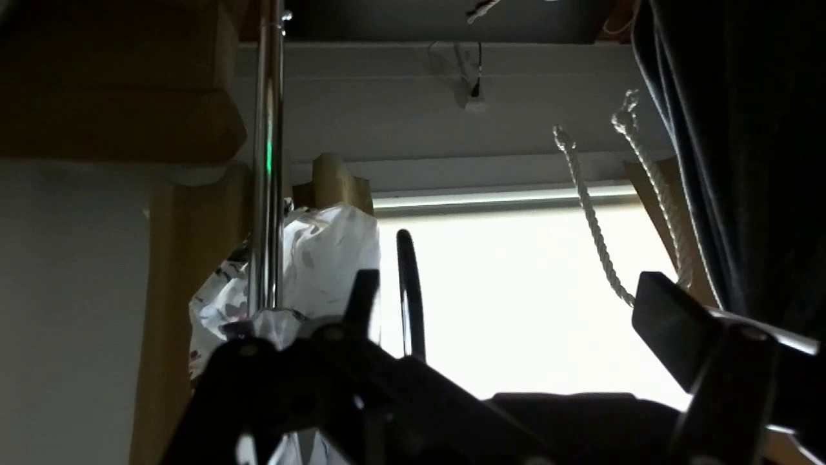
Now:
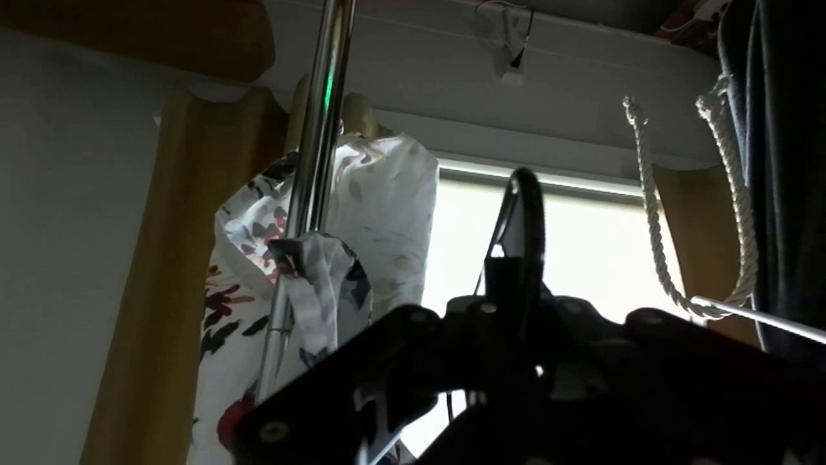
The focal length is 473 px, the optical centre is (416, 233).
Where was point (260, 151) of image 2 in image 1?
[244, 226]
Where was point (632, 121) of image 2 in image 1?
[563, 148]
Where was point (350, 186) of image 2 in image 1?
[303, 257]
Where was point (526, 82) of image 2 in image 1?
[489, 107]
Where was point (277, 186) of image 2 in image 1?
[242, 267]
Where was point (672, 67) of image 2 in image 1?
[625, 66]
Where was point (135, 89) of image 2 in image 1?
[122, 188]
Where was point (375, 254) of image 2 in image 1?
[330, 313]
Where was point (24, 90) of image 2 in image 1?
[19, 210]
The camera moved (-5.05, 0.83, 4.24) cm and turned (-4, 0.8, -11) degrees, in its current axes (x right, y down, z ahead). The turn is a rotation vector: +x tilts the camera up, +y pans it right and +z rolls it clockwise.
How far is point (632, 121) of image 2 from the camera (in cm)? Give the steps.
Same point in image 1: (563, 148)
Lens distortion: small
Corrected for the turn = (563, 148) rotated by (4, -0.8, 11) degrees = (574, 144)
Shift in x = 574 - 632 = -58 px
Pixels from centre = 574 - 416 = 158 px
Depth = (focal length · move right - pixels from centre · move ahead) / shift = (473 · (-5.05) - 158 · 4.24) / (-58) = (-2388.65 - 669.92) / (-58) = -3058.57 / (-58) = 52.7 cm
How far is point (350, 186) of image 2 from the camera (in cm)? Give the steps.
Same point in image 1: (303, 257)
Lens distortion: small
Corrected for the turn = (303, 257) rotated by (4, -0.8, 11) degrees = (297, 201)
Shift in x = 297 - 350 = -53 px
Pixels from centre = 297 - 416 = -119 px
Depth = (focal length · move right - pixels from centre · move ahead) / shift = (473 · (-5.05) - (-119) · 4.24) / (-53) = (-2388.65 - (-504.56)) / (-53) = -1884.09 / (-53) = 35.5 cm
